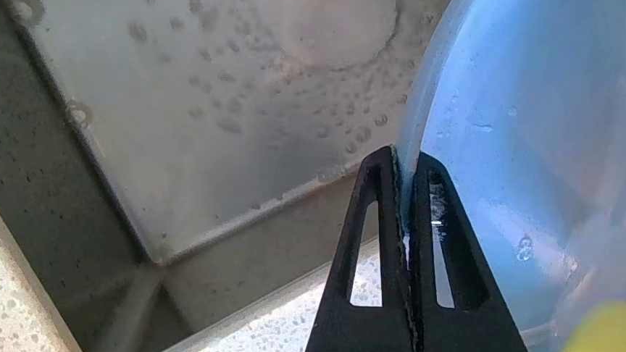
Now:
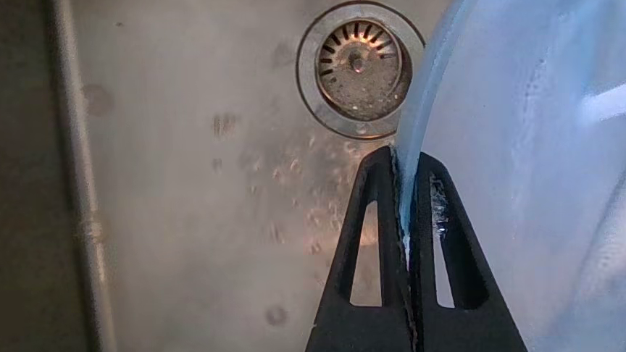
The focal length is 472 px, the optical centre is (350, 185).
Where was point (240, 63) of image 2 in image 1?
out of view
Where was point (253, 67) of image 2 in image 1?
out of view
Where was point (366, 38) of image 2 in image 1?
out of view
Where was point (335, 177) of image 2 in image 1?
[262, 18]
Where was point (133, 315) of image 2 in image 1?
[140, 177]
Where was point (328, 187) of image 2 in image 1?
[259, 27]
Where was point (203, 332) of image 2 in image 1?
[202, 173]
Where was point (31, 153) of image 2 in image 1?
[7, 43]
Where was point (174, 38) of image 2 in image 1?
out of view
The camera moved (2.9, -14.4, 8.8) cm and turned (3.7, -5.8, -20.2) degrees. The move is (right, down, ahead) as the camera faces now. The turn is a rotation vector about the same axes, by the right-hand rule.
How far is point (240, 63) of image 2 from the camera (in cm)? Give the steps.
Match in image 1: out of view, so can't triangulate
Depth by eye: about 38.1 cm
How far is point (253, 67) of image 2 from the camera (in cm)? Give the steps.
Match in image 1: out of view, so can't triangulate
Depth by eye: about 38.3 cm
